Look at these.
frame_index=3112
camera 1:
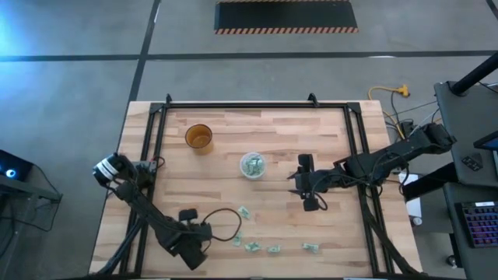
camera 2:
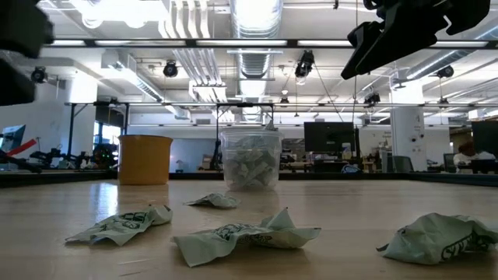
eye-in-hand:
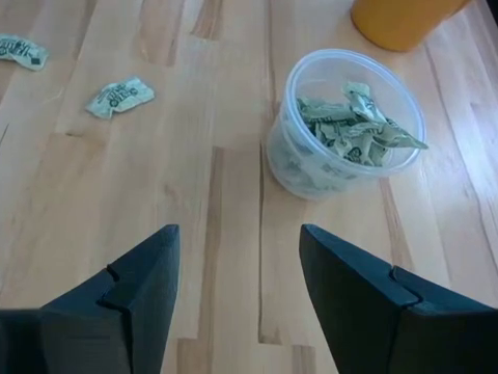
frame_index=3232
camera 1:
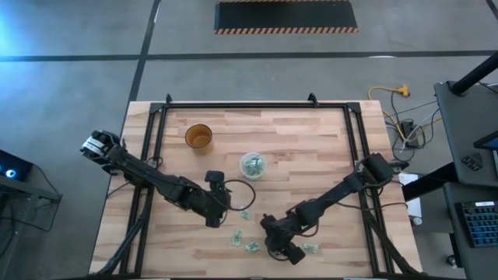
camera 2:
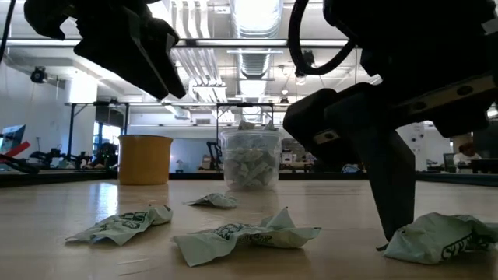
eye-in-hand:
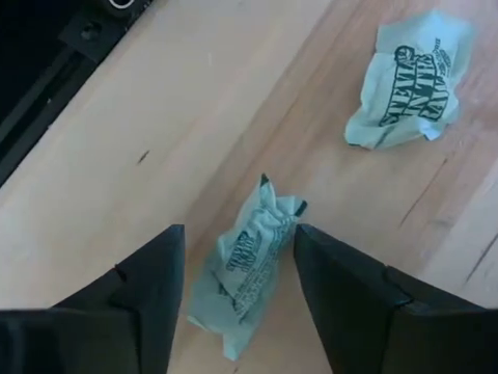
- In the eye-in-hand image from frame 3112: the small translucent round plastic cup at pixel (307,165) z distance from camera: 0.245 m
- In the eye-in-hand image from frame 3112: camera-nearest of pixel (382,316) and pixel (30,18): pixel (382,316)
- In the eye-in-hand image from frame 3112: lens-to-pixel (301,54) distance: 0.377 m
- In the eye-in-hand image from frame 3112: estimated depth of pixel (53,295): 0.211 m
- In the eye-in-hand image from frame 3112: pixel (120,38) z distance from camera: 0.313 m
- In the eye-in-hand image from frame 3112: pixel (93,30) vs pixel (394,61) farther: pixel (394,61)
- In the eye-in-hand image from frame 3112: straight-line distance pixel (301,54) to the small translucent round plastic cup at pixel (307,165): 0.186 m
